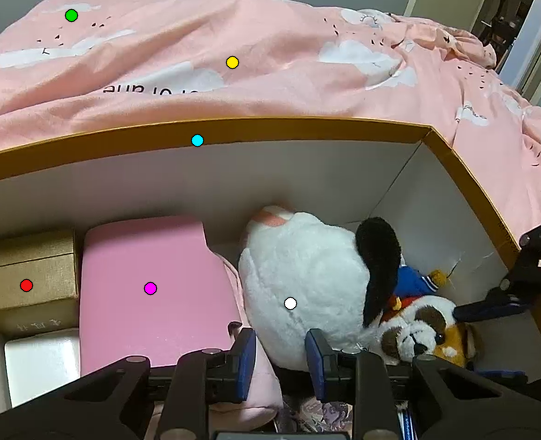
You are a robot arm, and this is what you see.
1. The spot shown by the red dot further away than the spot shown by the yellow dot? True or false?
False.
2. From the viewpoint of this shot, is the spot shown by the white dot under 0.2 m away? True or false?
True.
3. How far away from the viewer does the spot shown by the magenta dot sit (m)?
0.159 m.
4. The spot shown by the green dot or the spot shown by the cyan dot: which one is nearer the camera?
The spot shown by the cyan dot.
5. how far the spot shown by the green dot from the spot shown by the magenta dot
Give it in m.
0.760 m.
